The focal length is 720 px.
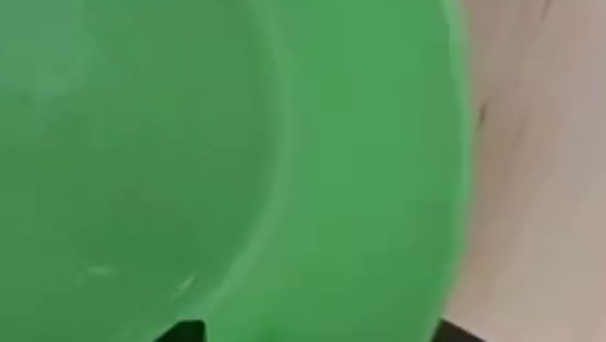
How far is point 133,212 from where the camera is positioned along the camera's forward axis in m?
0.12

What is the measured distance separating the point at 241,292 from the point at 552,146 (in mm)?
61

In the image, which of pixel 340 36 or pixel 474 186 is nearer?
pixel 340 36

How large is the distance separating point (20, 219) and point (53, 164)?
0.01 metres

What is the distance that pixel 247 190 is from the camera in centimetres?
12.4

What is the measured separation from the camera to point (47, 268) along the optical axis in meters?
0.12

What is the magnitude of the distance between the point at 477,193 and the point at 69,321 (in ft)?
0.26

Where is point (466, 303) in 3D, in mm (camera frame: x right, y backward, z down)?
(31, -136, 25)

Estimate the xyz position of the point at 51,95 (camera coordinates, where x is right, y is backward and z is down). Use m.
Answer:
(-0.042, -0.118, -0.012)

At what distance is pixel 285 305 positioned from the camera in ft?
0.38

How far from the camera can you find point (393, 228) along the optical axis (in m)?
0.10

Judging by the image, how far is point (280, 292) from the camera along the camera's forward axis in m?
0.12

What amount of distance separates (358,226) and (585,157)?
0.05 metres

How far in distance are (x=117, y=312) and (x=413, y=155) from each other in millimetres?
63

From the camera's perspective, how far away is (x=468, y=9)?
0.12 metres

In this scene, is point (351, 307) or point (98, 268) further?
point (98, 268)

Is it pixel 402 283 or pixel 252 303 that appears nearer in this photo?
pixel 402 283

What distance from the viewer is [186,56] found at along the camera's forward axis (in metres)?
0.12

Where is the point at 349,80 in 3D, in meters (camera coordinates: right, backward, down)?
(0.006, -0.107, -0.013)

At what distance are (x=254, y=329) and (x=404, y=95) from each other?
47mm

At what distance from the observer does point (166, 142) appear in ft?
0.40
